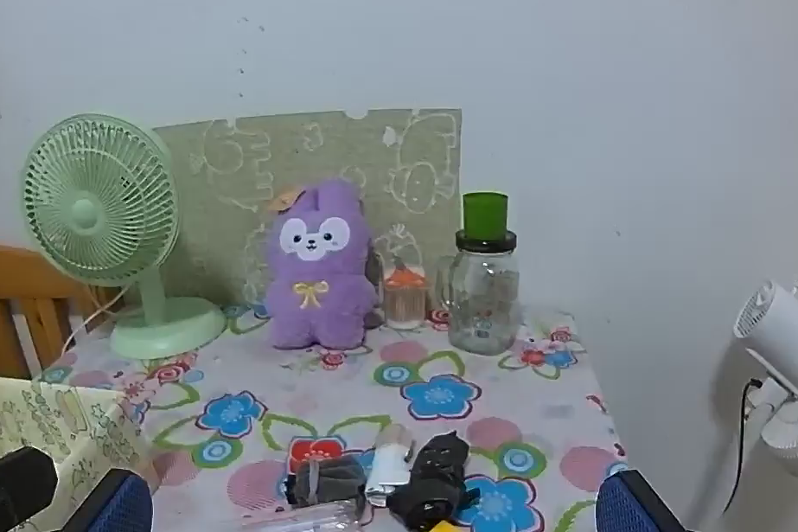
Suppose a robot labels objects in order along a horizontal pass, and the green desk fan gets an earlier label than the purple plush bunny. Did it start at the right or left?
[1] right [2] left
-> [2] left
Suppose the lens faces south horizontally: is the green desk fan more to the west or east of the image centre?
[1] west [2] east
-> [2] east
